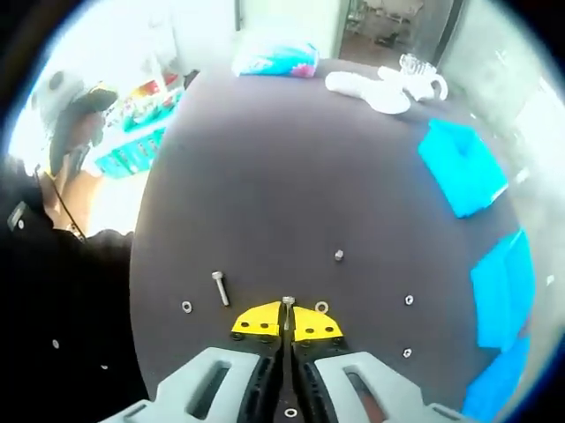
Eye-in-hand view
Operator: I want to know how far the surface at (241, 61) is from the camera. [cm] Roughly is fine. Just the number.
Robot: 23
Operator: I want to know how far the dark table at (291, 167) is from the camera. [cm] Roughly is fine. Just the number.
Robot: 17
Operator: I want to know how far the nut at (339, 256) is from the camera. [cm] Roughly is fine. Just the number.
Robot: 14
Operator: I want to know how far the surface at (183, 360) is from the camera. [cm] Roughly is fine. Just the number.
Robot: 10
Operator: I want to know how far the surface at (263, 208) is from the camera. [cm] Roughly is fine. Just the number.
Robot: 15
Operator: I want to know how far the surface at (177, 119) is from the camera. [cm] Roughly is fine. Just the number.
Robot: 20
